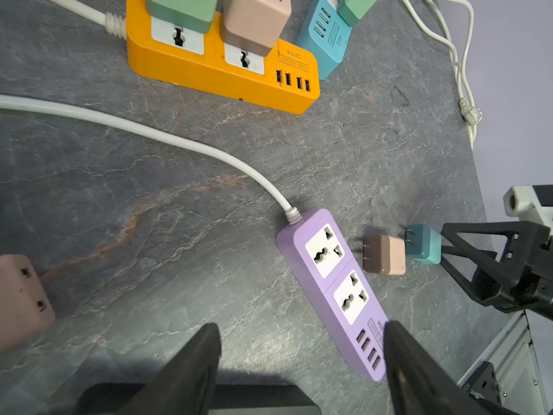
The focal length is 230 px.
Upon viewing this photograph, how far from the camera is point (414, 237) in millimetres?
296

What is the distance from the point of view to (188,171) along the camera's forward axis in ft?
0.64

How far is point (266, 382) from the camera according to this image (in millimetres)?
198

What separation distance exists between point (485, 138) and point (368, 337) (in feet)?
1.66

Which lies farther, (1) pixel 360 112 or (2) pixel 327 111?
(1) pixel 360 112

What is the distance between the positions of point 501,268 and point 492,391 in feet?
0.95

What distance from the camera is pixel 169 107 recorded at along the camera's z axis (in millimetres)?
194

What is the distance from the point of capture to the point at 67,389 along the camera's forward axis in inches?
5.82

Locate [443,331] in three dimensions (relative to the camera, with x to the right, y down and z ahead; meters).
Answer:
(0.244, 0.169, 0.321)

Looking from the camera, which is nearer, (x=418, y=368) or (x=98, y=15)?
(x=418, y=368)

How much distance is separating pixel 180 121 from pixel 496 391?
579 mm

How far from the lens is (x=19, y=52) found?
160 mm

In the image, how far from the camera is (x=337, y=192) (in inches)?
10.34

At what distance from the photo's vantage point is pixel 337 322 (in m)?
0.21

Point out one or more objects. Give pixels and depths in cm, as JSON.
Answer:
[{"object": "purple socket strip", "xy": [335, 287], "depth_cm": 20.5}]

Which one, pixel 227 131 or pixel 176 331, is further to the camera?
pixel 227 131

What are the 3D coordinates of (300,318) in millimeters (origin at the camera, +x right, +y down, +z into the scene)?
(23, 97, 220)

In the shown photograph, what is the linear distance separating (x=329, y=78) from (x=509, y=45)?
45.4 cm
